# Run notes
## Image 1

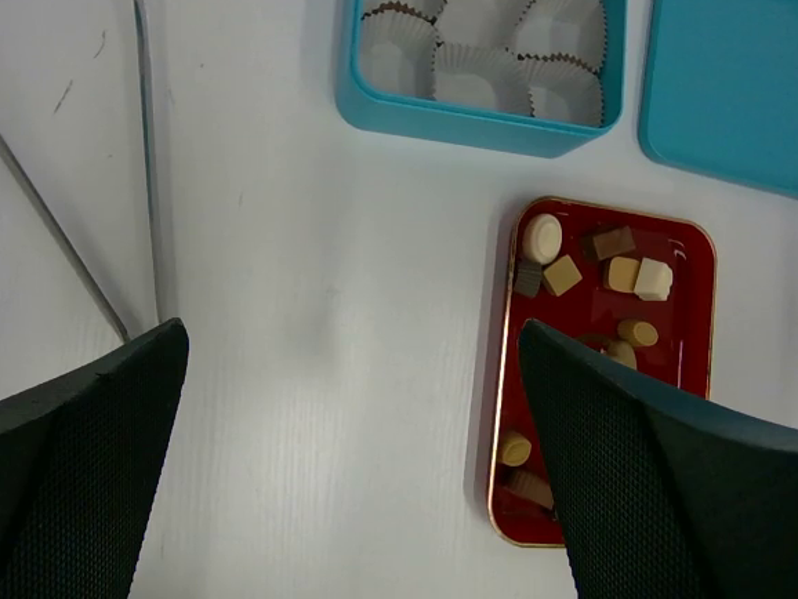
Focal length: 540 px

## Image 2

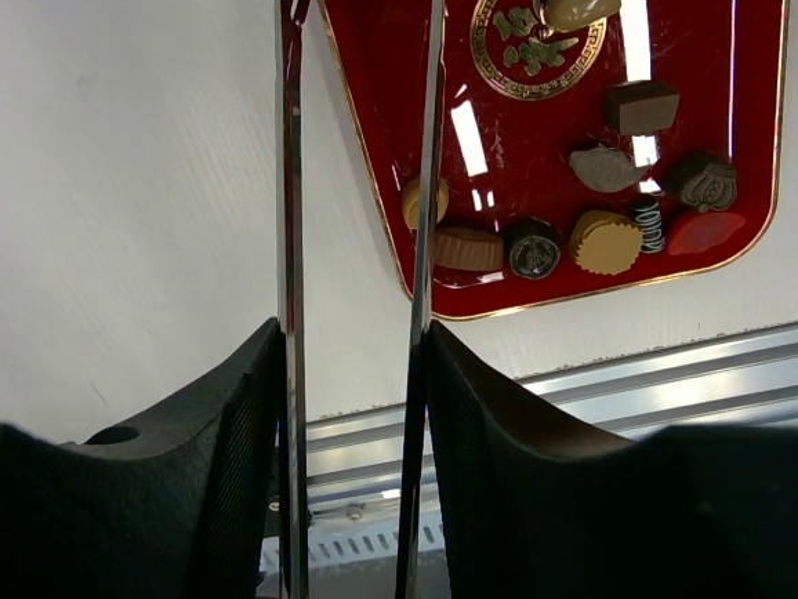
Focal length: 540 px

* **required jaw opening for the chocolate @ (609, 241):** 3.1 centimeters.
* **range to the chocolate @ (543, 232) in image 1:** 38.0 centimeters.
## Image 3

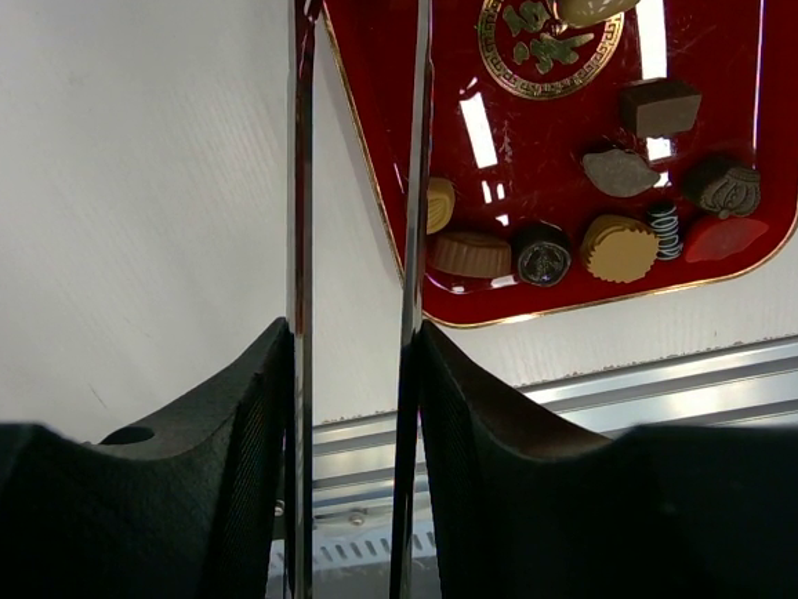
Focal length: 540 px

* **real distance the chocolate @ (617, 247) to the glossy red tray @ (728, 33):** 9.0 centimeters.
